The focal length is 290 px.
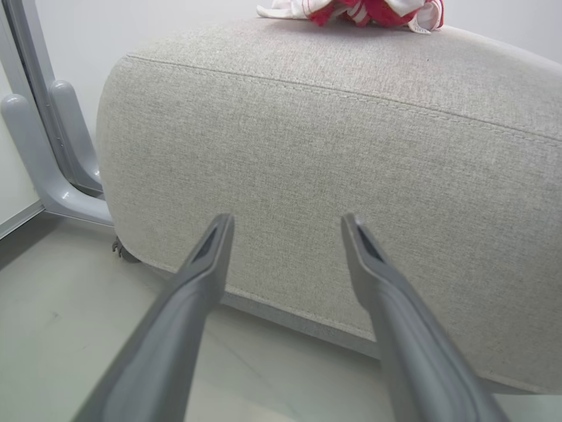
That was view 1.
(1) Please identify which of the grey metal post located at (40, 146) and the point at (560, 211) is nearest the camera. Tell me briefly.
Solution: The point at (560, 211) is closer.
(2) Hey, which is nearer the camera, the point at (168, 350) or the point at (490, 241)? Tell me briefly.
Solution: The point at (168, 350) sits closer.
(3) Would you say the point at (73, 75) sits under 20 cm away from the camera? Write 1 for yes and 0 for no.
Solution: 0
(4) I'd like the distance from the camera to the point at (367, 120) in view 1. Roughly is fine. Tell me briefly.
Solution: The camera is 19 cm from the point at (367, 120) in view 1.
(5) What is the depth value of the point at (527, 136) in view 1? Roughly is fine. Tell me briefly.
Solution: Around 17 cm.
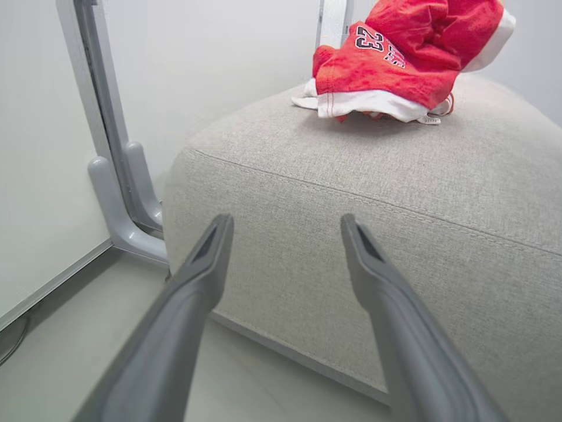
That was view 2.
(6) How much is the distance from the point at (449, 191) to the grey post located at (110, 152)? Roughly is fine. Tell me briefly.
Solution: Roughly 54 cm.
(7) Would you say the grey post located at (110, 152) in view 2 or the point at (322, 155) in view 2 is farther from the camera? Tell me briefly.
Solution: The farther one is the grey post located at (110, 152) in view 2.
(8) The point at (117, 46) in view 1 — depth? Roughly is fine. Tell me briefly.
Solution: It's roughly 53 cm from the lens.
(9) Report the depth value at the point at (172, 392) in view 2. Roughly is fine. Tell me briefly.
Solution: I'd estimate 6 cm.
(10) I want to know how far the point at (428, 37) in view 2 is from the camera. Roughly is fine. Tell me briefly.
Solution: 30 cm.
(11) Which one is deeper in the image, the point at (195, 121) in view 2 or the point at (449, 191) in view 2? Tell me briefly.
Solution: That would be the point at (195, 121) in view 2.
